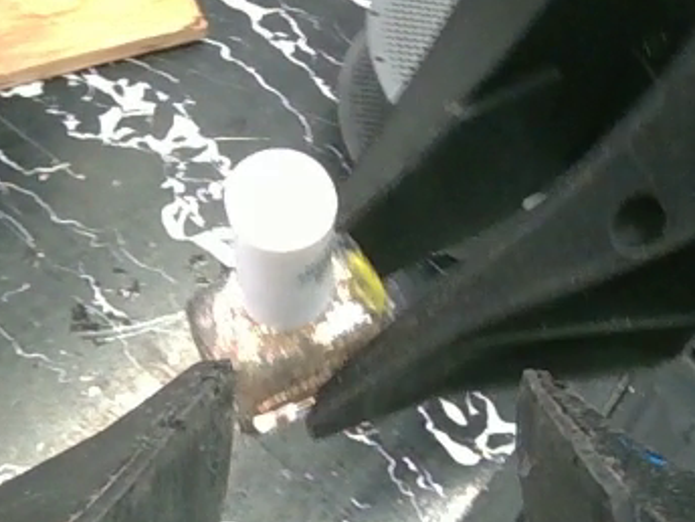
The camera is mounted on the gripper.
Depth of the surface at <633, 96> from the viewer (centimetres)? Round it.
15
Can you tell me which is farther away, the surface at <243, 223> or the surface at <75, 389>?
surface at <75, 389>
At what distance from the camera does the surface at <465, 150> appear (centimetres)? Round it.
16
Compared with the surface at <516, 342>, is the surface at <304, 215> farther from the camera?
No.
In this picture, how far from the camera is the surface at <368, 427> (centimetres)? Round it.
43
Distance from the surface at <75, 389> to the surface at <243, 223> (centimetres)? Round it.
31
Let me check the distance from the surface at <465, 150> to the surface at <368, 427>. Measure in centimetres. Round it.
29
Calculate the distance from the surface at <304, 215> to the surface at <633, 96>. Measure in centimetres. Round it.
7
